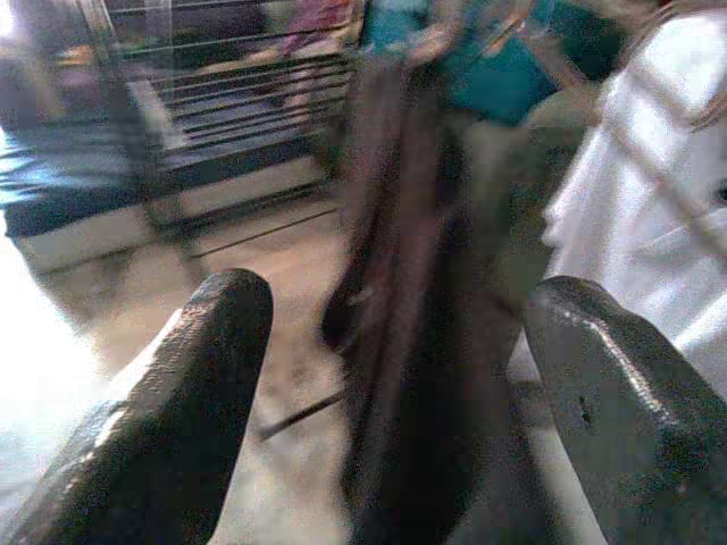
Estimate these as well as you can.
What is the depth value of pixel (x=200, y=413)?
6.3 centimeters
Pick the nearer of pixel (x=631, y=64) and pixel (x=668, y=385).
Pixel (x=668, y=385)
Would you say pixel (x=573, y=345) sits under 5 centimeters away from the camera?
No
